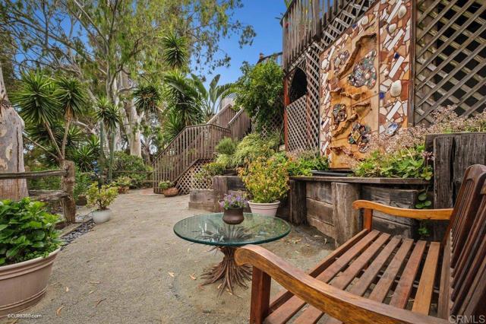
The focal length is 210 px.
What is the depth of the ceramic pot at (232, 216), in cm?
220.5
